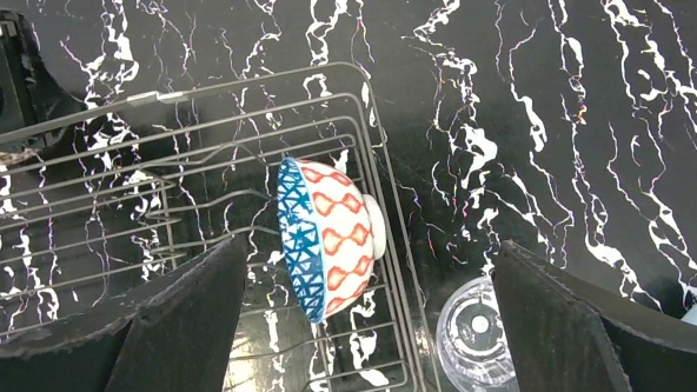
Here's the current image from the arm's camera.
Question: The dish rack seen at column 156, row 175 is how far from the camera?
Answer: Approx. 42.5 cm

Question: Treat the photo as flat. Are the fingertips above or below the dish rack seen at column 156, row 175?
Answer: Below

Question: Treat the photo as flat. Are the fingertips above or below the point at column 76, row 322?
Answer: Above

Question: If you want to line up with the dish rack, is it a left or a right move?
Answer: Left

